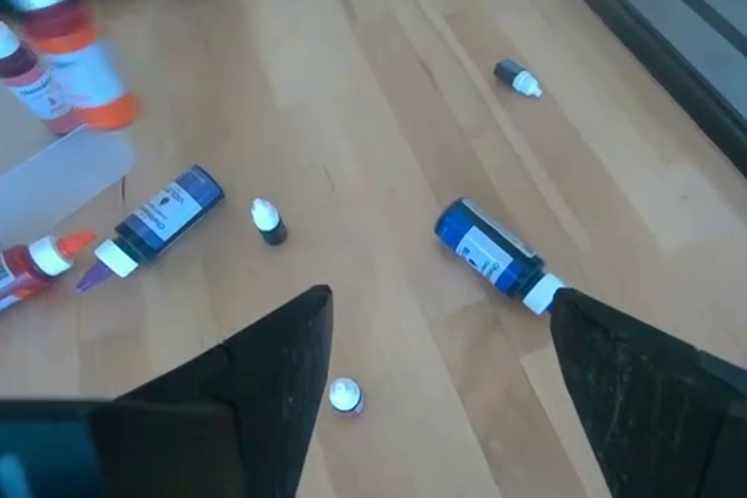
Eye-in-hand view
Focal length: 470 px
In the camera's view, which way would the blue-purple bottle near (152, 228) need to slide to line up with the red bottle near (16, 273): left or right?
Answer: Left
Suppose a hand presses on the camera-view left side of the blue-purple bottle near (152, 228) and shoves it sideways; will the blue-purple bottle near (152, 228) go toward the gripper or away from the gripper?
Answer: Toward the gripper
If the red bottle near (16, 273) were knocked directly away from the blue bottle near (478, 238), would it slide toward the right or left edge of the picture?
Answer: Left
